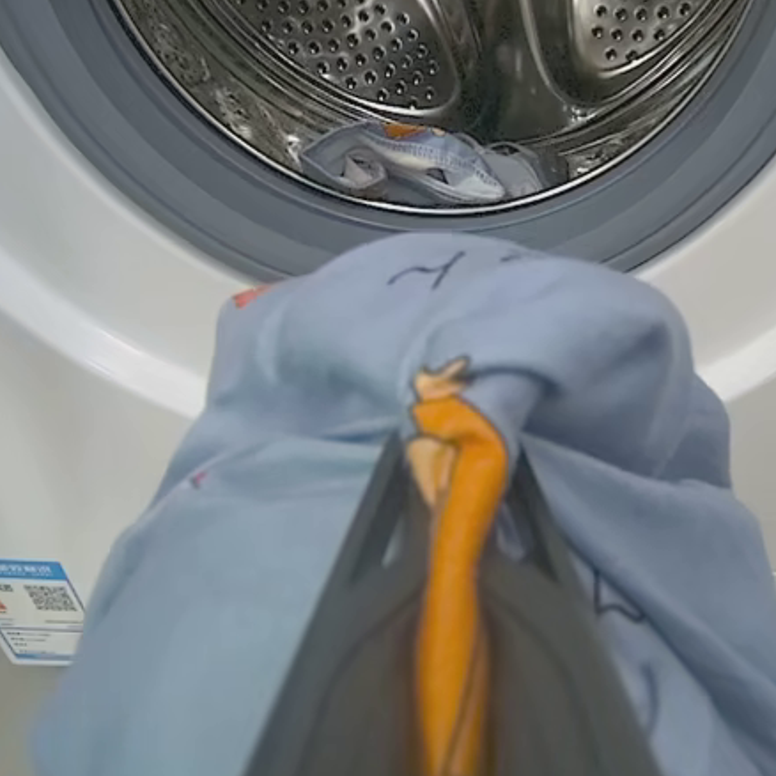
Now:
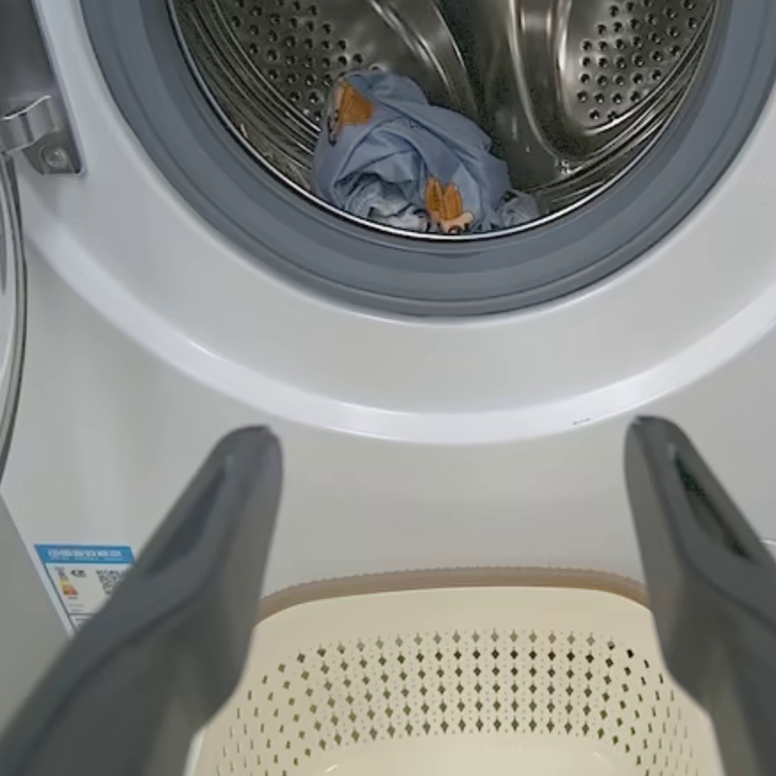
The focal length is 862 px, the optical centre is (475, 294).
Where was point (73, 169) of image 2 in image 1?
out of view
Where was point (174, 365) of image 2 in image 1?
[95, 366]
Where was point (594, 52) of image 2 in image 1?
out of view
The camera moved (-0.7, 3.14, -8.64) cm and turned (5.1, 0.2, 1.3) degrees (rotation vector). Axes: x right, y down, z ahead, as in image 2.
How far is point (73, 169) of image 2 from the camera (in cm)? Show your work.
In image 1: out of view, so can't triangulate
Estimated depth ~ 42.0 cm
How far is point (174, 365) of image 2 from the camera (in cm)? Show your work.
In image 1: (95, 366)
Lens distortion: small
Without the rotation = (95, 366) rotated by (-5.1, -0.2, -1.3) degrees = (89, 453)
Disparity in y = 453 - 365 = 88 px
Pixels from centre = 453 - 294 = 159 px
Depth = (focal length * move down - pixels from centre * move ahead) / disparity = (862 * 3.14 - 159 * (-8.64)) / 88 = (2706.68 - (-1373.76)) / 88 = 4080.44 / 88 = 46.4 cm
